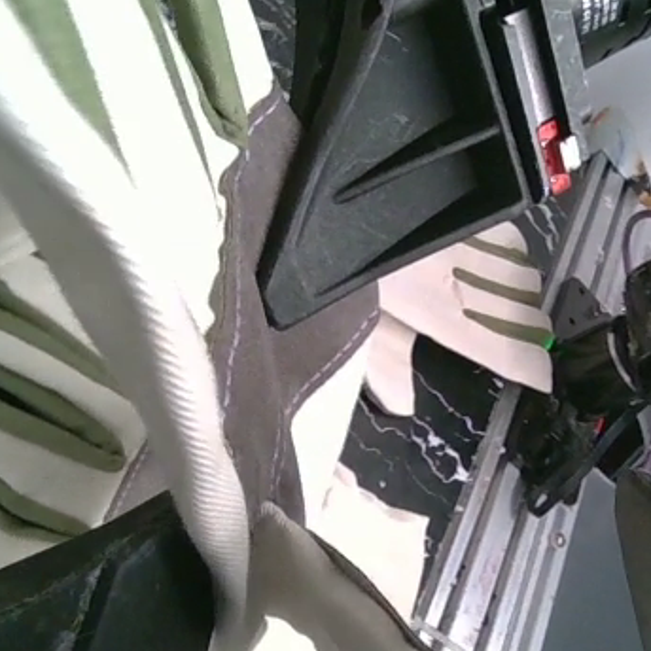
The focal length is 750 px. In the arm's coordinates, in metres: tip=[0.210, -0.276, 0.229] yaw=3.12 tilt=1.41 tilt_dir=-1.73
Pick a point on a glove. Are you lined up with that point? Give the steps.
Glove: pixel (474, 296)
Where the gripper would land if lowered straight down: (74, 628)
Offset right in the image ≈ 0.213 m
Offset up in the image ≈ 0.252 m
Image right, in the arm's axes = (cos(yaw), sin(yaw)) = (cos(3.12), sin(3.12)) = (-1.000, 0.022)
Image up, in the arm's axes = (-sin(yaw), cos(yaw)) = (-0.022, -1.000)
Move = offset right · image right + offset up · image up = 0.213 · (-1.000, 0.022) + 0.252 · (-0.022, -1.000) = (-0.219, -0.247) m
Goal = tip + move = (0.210, -0.276) + (-0.219, -0.247) = (-0.009, -0.523) m
Distance to move = √((-0.219)² + (-0.247)²) = 0.330 m
Lined up (within 0.02 m)? 0.330 ≥ 0.02, so no
